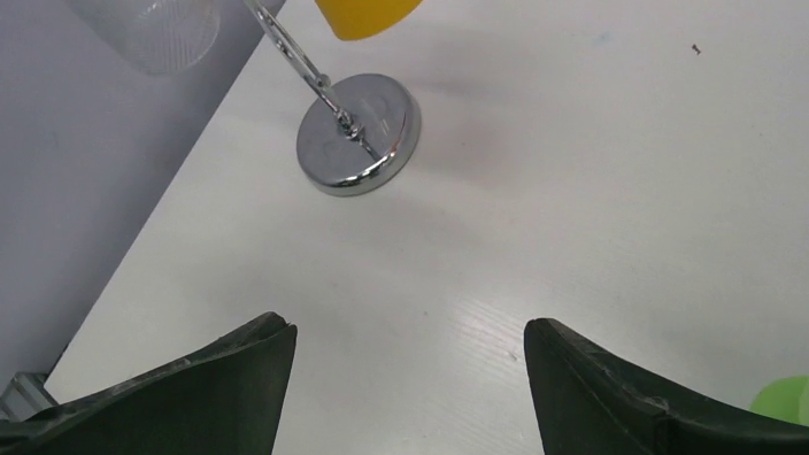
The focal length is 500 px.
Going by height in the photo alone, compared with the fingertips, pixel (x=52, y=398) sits lower.
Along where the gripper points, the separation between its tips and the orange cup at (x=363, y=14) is 26.2cm.
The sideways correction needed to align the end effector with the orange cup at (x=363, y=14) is 3.3cm left.
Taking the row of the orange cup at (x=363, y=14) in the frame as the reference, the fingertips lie below it.
